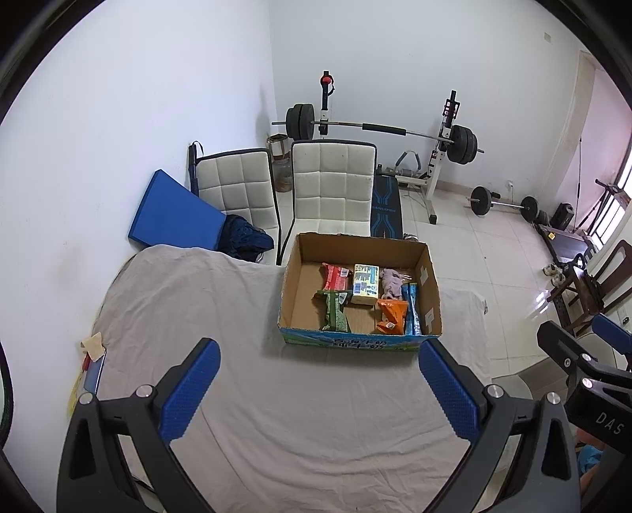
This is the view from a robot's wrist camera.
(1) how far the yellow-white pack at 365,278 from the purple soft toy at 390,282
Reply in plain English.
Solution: The yellow-white pack at 365,278 and the purple soft toy at 390,282 sit about 6.0cm from each other.
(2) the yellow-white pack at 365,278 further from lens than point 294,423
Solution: yes
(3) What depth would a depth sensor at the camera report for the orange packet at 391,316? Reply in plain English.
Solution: The camera is separated from the orange packet at 391,316 by 50.2cm.
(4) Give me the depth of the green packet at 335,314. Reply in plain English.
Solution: In this image, the depth of the green packet at 335,314 is roughly 50.8cm.
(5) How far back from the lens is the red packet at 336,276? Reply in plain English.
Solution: In camera coordinates, the red packet at 336,276 has a depth of 58.9cm.
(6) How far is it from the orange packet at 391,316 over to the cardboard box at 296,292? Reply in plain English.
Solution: In the real scene, the orange packet at 391,316 and the cardboard box at 296,292 are separated by 23.7cm, point to point.
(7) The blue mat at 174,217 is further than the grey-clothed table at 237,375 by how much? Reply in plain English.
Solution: The blue mat at 174,217 sits deeper in the scene than the grey-clothed table at 237,375, by 34.2cm.
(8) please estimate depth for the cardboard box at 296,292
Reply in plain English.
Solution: The distance from the camera to the cardboard box at 296,292 is 59.8cm.
